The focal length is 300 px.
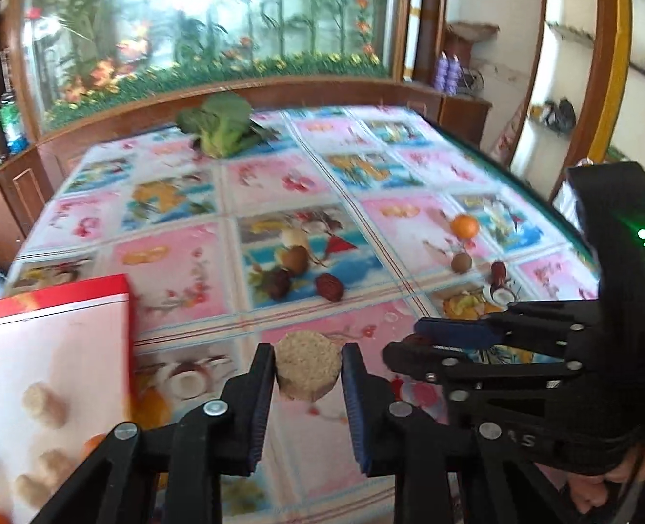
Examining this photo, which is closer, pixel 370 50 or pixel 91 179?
pixel 91 179

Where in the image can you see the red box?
[31, 342]

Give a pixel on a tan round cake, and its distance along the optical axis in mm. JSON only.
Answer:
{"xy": [308, 365], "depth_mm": 107}

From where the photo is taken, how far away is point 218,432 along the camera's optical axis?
0.07m

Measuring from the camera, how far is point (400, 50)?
1.21m

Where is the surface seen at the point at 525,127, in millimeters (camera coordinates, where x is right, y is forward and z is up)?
(958, 1066, 642)

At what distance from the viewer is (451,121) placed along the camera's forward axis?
4.560 ft

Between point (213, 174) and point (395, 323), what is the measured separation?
0.32 metres

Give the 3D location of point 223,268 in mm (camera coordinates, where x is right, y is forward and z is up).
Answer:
(-90, 262, -5)

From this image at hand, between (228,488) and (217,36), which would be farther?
(217,36)

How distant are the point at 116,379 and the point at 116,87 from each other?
1.30 m

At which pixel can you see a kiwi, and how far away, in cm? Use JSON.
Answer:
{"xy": [295, 259], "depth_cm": 24.8}

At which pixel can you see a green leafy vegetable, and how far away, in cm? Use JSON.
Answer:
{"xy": [221, 125], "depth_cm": 40.4}

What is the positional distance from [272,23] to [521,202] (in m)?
1.26

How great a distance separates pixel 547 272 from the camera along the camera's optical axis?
29.0 cm

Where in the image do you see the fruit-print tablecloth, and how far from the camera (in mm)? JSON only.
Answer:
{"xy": [192, 269], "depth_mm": 259}

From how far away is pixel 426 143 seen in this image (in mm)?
552

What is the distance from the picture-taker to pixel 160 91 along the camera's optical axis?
995 mm

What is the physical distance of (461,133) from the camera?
146.6 cm

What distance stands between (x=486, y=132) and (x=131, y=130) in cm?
185.4

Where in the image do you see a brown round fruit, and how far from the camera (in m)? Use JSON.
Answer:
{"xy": [461, 262], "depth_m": 0.267}

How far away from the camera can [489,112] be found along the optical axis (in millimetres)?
1415

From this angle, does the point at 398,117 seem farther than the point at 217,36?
No
